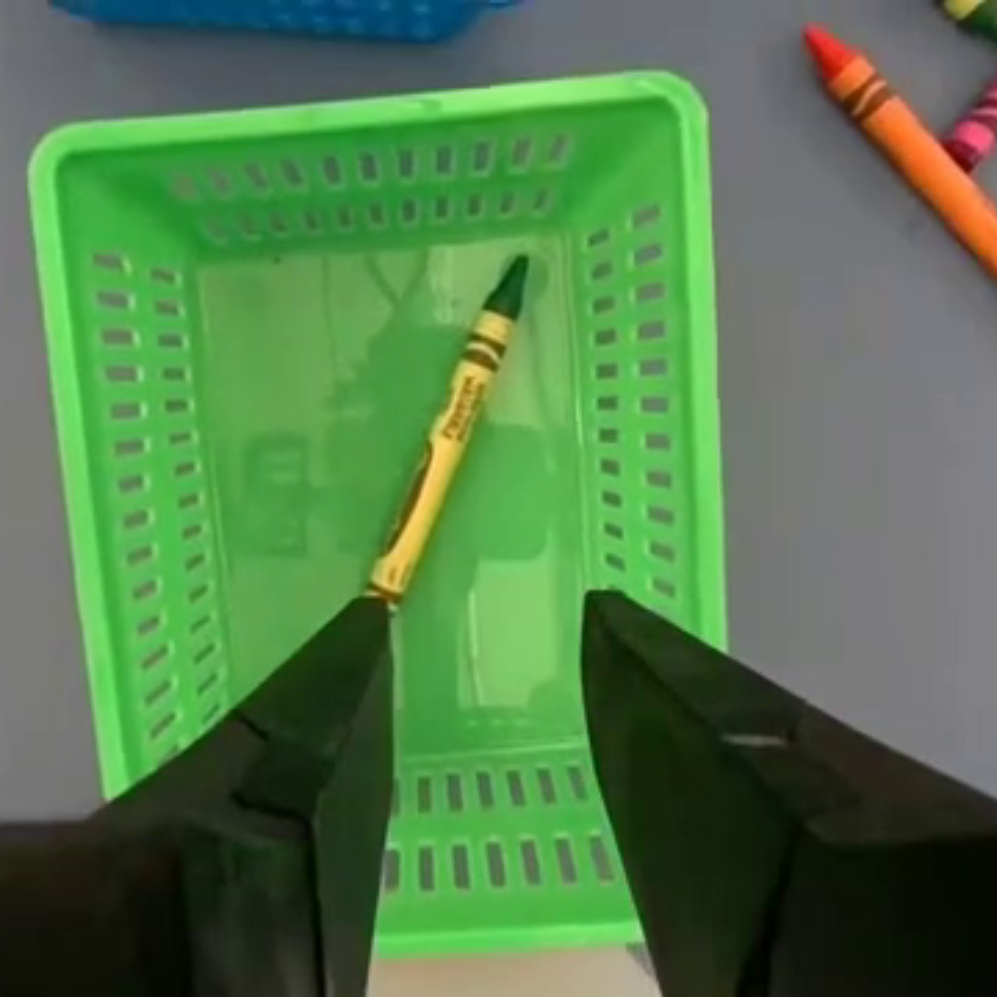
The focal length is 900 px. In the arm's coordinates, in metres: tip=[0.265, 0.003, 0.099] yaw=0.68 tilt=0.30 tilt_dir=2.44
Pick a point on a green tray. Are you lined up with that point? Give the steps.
Green tray: pixel (378, 416)
Going straight down, the gripper lands at: (470, 547)
Offset right in the image ≈ -0.022 m
Offset up in the image ≈ 0.030 m
Image right, in the arm's axes = (cos(yaw), sin(yaw)) = (cos(0.68), sin(0.68)) = (0.778, 0.629)
Image up, in the arm's axes = (-sin(yaw), cos(yaw)) = (-0.629, 0.778)
Move = offset right · image right + offset up · image up = -0.022 · (0.778, 0.629) + 0.030 · (-0.629, 0.778) = (-0.036, 0.010) m
New position = tip + move = (0.265, 0.003) + (-0.036, 0.010) = (0.229, 0.013) m
Length of the move = √((-0.036)² + 0.010²) = 0.037 m
Lined up (within 0.02 m)? 0.037 ≥ 0.02, so no
